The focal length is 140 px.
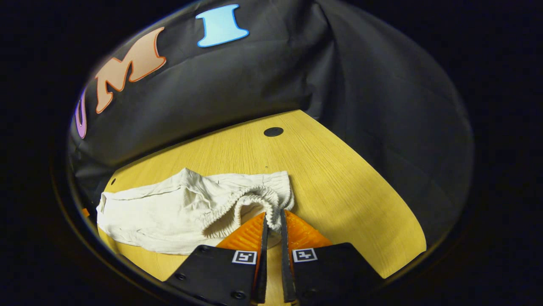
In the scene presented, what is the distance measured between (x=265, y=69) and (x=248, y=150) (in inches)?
12.27

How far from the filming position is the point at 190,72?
0.29 m

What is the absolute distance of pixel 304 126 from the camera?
391 mm

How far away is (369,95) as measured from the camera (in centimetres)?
39.2

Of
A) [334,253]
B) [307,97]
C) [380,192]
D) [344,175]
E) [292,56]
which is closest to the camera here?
[334,253]

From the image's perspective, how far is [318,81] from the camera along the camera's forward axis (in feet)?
1.45

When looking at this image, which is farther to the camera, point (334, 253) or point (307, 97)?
point (307, 97)

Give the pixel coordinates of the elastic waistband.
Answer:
[258,198]

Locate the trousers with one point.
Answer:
(170, 212)

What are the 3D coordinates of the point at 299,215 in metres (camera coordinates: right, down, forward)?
(0.039, 0.092, 0.171)

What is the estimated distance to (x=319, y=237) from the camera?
8.2 centimetres

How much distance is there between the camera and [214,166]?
299 millimetres

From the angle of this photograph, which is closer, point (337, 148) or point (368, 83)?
point (337, 148)

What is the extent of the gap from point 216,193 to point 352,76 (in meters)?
0.65

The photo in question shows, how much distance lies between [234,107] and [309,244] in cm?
46.2

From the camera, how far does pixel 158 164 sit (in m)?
0.35

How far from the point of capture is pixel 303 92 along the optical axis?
18.20 inches

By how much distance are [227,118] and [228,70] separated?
7.62 inches

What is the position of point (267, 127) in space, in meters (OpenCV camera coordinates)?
(-0.012, -0.106, 0.420)
